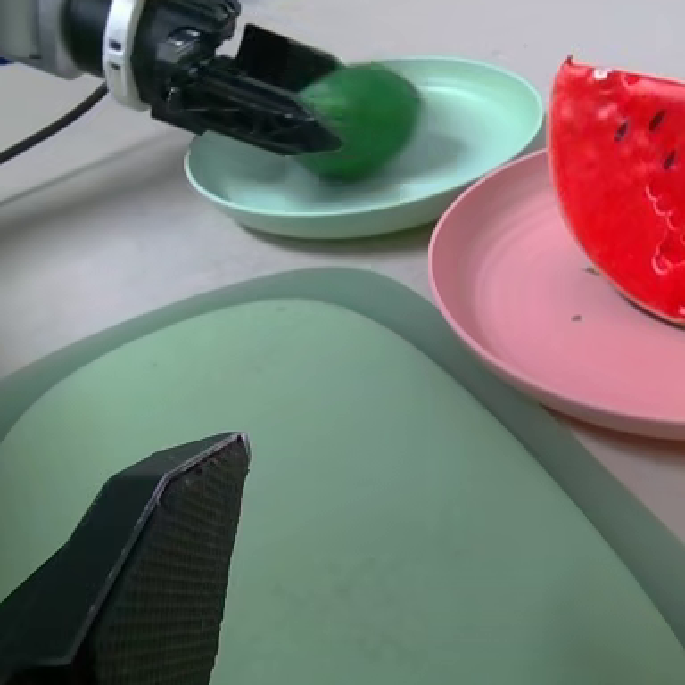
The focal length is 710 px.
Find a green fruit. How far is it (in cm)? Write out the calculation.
Pixel: (366, 100)
Edges: (355, 179), (362, 64)
Apparent size = √((362 − 355)² + (179 − 64)²) = 115 px
Physical size ≈ 5.4 cm
Depth = focal length × physical size ÷ apparent size = 710 × 5.4 ÷ 115 = 33.3 cm
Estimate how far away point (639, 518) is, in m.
0.20
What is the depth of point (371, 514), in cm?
21.2
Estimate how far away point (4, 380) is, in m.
0.28
